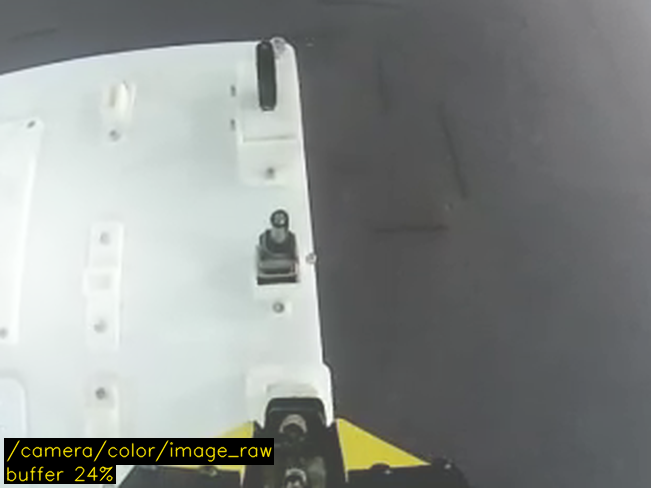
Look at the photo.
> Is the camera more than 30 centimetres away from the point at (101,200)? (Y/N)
N.
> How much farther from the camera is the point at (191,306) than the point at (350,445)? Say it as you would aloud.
Nine centimetres.
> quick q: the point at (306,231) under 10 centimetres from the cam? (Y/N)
N.
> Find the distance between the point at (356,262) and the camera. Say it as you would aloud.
Twenty-one centimetres.
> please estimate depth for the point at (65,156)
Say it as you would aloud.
Twenty centimetres.
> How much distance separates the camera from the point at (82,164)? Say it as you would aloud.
Twenty centimetres.
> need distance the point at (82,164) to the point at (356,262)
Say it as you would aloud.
Fourteen centimetres.
